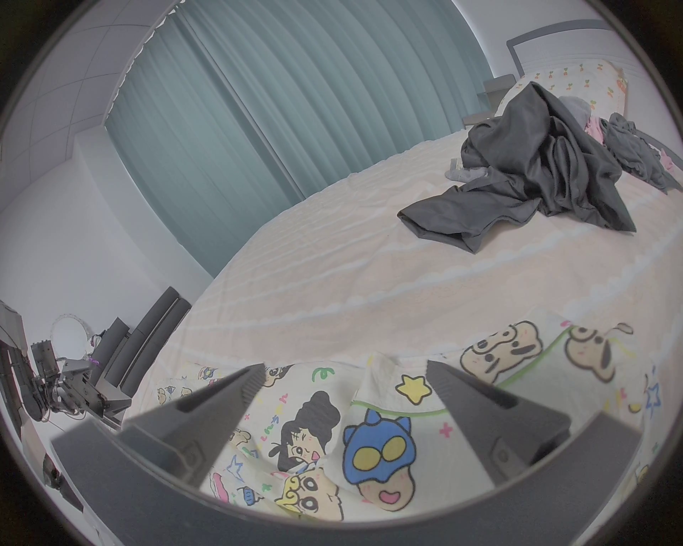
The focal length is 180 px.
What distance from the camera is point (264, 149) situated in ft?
3.79

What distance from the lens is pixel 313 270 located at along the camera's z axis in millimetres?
326

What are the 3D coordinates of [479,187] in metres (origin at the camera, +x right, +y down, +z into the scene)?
(0.191, -0.119, 0.204)

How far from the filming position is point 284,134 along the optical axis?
1078mm

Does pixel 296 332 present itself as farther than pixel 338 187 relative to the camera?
No

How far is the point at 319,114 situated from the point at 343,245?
47.31 inches

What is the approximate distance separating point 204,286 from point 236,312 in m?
2.13

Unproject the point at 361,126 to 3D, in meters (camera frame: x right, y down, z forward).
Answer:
(0.131, -0.973, 1.015)

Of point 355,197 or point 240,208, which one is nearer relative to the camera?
point 355,197

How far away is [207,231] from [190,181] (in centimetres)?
54.9

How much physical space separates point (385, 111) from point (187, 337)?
1.54 meters

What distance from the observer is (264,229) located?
110.1cm

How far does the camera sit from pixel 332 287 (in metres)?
0.26

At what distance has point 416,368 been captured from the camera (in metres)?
0.12

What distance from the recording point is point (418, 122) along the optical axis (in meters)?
0.96

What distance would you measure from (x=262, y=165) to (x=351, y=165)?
2.246 ft

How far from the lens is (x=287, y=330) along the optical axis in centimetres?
23.6

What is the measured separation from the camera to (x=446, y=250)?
0.19 metres

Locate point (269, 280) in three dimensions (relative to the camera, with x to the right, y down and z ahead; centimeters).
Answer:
(-16.2, 1.7, 40.1)

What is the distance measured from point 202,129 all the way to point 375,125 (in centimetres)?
136.4

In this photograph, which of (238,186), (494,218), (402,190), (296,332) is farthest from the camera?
(238,186)

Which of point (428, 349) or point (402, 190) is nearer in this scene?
point (428, 349)

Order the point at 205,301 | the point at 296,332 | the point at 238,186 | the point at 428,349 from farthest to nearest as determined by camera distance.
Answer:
1. the point at 238,186
2. the point at 205,301
3. the point at 296,332
4. the point at 428,349
